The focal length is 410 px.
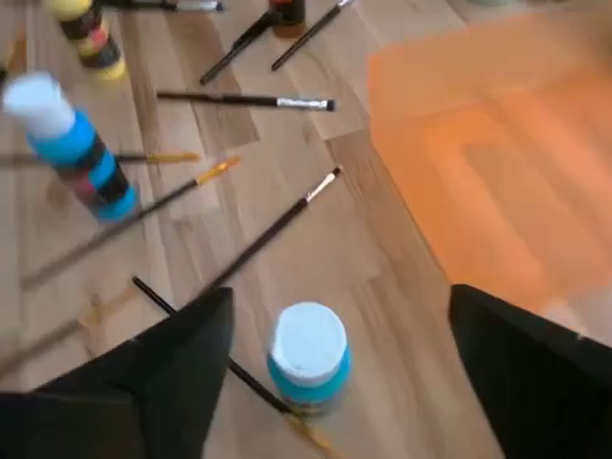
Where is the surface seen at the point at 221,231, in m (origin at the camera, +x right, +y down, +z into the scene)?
(-0.057, 0.001, 0.280)

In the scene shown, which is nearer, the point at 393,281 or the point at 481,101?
the point at 393,281

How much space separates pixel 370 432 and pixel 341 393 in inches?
0.95

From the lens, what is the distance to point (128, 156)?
31.5 cm

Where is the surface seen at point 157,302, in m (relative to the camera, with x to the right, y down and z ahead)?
(-0.090, 0.045, 0.253)

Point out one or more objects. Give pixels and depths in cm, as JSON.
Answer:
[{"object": "upright teal bottle", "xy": [310, 353], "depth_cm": 13.8}]

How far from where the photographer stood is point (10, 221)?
29.0 centimetres

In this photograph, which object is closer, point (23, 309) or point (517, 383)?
point (517, 383)

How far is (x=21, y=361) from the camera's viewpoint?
24.0 centimetres

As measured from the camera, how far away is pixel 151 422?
63mm

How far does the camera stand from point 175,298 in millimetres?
256

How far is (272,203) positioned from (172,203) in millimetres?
70

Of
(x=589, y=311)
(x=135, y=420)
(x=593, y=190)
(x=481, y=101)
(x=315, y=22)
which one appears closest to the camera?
(x=135, y=420)

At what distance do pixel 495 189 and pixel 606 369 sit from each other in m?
0.248

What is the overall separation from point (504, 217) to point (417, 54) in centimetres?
12.5

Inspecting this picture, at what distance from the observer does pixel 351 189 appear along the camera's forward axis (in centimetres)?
29.4

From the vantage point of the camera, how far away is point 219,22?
1.310ft

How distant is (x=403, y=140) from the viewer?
0.315 metres
